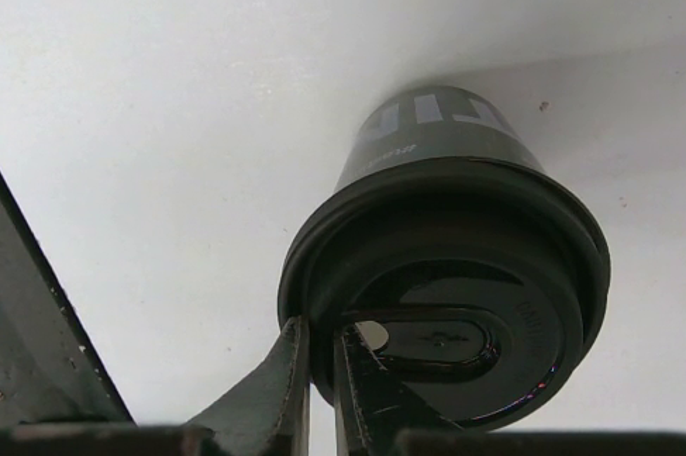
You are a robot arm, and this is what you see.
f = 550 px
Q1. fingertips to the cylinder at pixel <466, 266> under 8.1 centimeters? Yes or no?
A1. Yes

